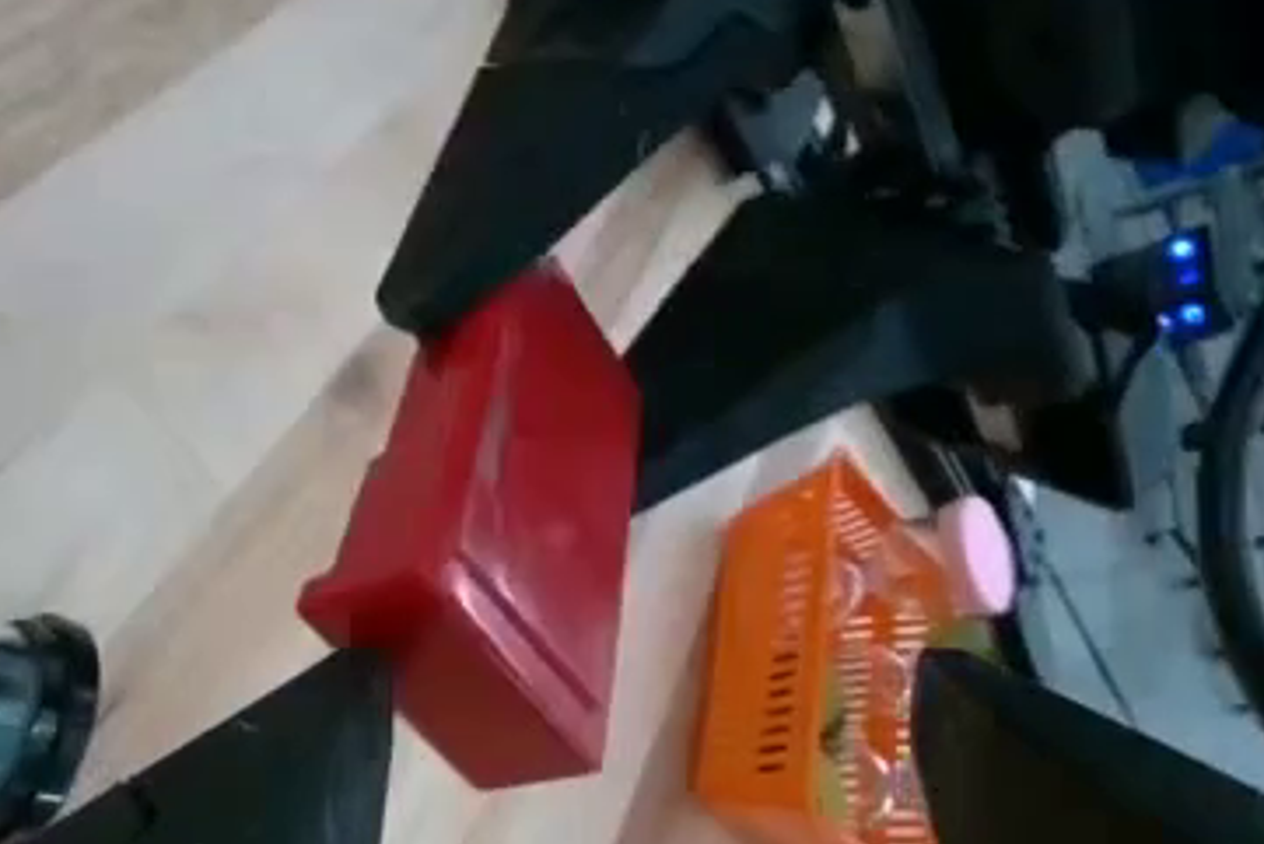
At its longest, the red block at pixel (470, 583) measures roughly 2.0 in.
